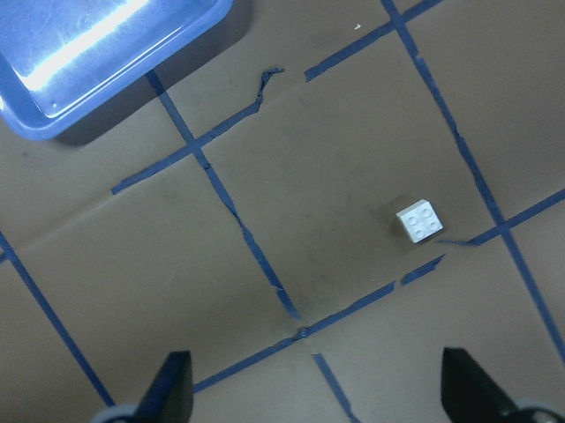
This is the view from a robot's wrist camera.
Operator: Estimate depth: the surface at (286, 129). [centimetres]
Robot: I'd estimate 42.2 centimetres.
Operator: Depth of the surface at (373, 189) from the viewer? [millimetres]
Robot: About 427 millimetres.
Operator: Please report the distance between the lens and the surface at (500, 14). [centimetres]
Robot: It's about 39.8 centimetres away.
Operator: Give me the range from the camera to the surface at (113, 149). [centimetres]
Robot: The camera is 43.1 centimetres from the surface at (113, 149).
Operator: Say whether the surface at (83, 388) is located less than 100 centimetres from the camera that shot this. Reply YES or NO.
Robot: YES
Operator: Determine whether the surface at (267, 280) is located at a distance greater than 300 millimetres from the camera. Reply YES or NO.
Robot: YES
